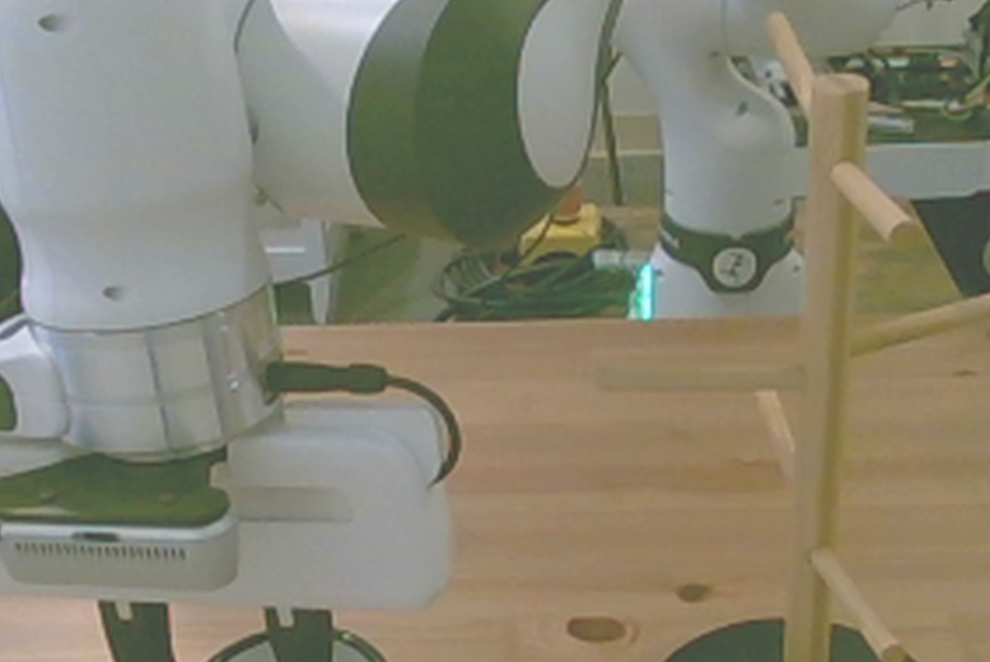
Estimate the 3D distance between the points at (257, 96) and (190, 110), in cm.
5.1
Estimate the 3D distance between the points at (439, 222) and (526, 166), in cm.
3.6
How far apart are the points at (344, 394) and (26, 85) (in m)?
0.150
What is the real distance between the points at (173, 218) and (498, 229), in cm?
11.2
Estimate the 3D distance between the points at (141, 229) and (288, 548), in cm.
13.5
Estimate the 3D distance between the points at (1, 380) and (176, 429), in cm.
6.8
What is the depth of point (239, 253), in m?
0.469
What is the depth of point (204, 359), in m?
0.463
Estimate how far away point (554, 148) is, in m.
0.468
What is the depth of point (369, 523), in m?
0.497
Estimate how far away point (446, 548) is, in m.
0.523
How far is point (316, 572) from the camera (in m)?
0.511
